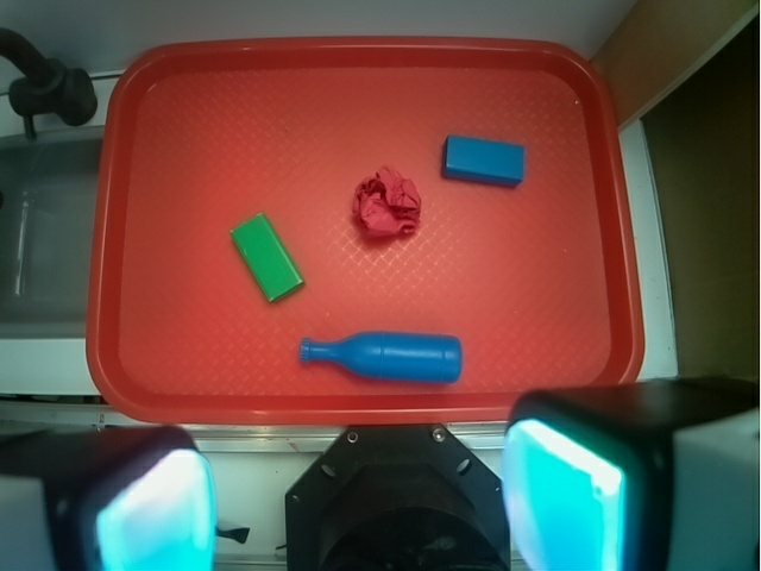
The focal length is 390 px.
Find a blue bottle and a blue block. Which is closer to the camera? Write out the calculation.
Blue bottle: pixel (388, 356), depth: about 25.9 cm
Blue block: pixel (485, 159), depth: about 29.0 cm
Compare the depths: 25.9 < 29.0
Closer to the camera: blue bottle
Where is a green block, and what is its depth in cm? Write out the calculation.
Position in the image: (268, 256)
Edge pixels: (246, 222), (287, 294)
Apparent size = sqrt((287 - 246)^2 + (294 - 222)^2) = 83 px
Real size: about 6.1 cm
Distance = focal length * real size / apparent size = 390 * 6.1 / 83 = 28.7 cm
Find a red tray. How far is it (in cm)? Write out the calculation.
Position in the image: (358, 64)
Edge pixels: (95, 231), (630, 231)
Apparent size = 630 - 95 = 535 px
Real size: about 39.6 cm
Distance = focal length * real size / apparent size = 390 * 39.6 / 535 = 28.9 cm
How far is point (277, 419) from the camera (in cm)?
26.6
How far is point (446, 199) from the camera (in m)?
0.30
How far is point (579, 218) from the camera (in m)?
0.30
